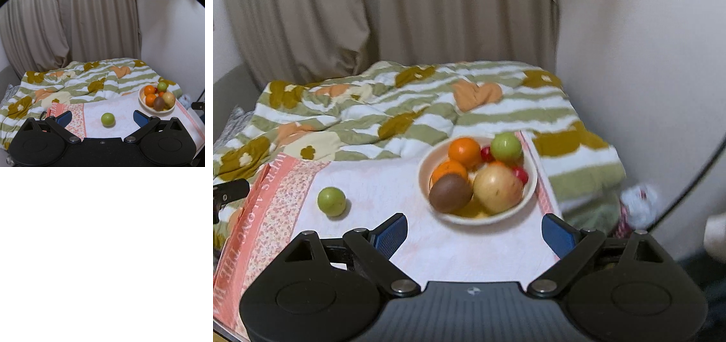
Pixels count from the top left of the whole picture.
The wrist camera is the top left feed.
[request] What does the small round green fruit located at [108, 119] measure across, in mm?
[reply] A gripper closing on the small round green fruit located at [108, 119] needs an opening of about 52 mm.
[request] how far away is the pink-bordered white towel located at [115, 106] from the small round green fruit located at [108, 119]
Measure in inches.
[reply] Between the small round green fruit located at [108, 119] and the pink-bordered white towel located at [115, 106], the distance is 4.3 in.
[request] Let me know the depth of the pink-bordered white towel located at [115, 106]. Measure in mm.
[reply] From where the picture was taken, the pink-bordered white towel located at [115, 106] is about 435 mm away.
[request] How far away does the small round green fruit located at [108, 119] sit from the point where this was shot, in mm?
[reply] The range from the camera to the small round green fruit located at [108, 119] is 338 mm.
